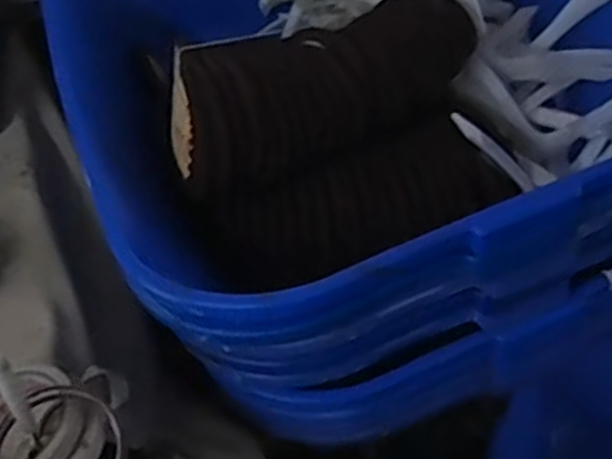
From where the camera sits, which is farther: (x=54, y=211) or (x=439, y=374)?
(x=54, y=211)

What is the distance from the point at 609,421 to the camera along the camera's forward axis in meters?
1.089

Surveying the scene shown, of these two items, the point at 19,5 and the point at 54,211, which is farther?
the point at 19,5

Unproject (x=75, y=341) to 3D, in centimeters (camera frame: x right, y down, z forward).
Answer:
(-17.9, 8.7, 60.4)

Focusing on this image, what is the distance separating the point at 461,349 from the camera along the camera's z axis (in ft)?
1.908

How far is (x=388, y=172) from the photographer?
0.624 m

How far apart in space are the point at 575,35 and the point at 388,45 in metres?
0.216

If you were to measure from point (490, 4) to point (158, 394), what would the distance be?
51.1 cm

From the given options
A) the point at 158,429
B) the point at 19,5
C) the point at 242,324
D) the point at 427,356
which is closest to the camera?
the point at 242,324

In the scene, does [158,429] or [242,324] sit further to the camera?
[158,429]

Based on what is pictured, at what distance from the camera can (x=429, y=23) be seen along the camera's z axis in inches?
24.79

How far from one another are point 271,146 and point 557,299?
26.0 cm

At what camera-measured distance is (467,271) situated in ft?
1.663

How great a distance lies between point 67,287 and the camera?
633 millimetres

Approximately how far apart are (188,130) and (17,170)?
0.211m

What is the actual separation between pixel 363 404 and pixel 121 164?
276 millimetres

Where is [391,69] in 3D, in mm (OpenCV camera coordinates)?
(75, -136, 627)

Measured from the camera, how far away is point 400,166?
0.625 meters

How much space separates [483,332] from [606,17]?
0.333 meters

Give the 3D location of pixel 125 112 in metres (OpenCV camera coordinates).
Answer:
(-0.167, -0.111, 0.707)

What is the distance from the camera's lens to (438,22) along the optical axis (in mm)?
630

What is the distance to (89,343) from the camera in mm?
612

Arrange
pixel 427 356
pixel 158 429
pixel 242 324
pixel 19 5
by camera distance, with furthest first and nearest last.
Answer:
pixel 19 5 > pixel 158 429 > pixel 427 356 > pixel 242 324
